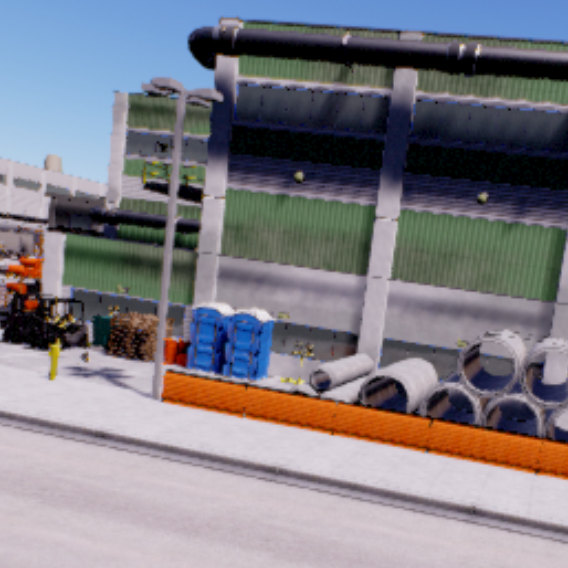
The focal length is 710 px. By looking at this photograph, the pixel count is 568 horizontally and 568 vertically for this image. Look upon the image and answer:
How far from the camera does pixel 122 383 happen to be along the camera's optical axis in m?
27.1

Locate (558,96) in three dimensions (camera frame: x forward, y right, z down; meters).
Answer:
(28.09, 10.99, -7.38)

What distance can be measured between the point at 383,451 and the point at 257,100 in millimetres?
18496

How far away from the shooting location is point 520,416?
92.6 feet

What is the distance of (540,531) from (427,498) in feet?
9.00

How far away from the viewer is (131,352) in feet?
107

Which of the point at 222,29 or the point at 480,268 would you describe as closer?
the point at 480,268

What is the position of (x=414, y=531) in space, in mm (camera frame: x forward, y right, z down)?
(14545, 2836, 5378)

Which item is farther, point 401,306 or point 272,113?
point 272,113

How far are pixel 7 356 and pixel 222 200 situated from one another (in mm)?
11029

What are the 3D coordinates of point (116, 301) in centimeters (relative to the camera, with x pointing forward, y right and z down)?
(3554, -771, 107)

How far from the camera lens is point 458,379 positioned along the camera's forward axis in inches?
962

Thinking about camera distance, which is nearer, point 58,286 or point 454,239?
point 454,239

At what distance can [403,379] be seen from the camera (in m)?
24.4

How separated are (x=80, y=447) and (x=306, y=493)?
6.09 metres

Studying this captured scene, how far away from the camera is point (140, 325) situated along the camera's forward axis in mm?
33126

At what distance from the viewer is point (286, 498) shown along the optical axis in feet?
52.6

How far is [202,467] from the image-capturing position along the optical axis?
17.9 metres

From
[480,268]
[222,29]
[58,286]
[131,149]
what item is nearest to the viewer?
[480,268]

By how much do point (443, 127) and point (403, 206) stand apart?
11.8 feet

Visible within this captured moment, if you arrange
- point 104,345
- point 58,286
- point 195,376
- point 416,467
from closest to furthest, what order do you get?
point 416,467 < point 195,376 < point 104,345 < point 58,286

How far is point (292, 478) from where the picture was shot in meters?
17.4

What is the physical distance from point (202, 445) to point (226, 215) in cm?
1606
